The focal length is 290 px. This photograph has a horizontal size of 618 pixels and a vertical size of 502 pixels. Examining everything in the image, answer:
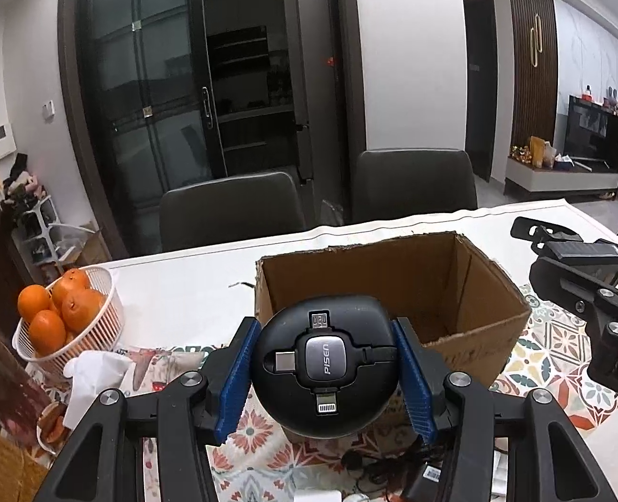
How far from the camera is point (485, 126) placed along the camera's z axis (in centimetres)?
251.3

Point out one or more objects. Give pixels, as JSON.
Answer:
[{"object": "round black cable reel", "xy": [326, 366]}]

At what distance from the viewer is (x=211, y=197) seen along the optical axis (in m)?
0.684

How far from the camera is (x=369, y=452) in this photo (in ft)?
0.818

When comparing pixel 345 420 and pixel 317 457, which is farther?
pixel 317 457

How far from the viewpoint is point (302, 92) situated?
1.408m

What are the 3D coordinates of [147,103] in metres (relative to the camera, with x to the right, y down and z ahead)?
(-0.844, -0.755, 1.207)

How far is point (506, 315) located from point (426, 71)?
1.390 metres

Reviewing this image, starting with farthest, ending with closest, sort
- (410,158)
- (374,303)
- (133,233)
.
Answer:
(133,233)
(410,158)
(374,303)

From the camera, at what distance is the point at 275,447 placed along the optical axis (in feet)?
0.870

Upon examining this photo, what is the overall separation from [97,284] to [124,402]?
55.6cm

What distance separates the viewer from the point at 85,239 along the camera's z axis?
1.303m

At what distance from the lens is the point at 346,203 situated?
5.804ft

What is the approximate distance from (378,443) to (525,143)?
9.955 ft

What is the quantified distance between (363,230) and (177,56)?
1.288 meters

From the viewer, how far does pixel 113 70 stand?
1.066 m

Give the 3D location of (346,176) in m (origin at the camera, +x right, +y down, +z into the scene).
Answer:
(0.220, -0.438, 1.669)

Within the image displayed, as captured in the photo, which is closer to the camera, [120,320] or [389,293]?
[389,293]
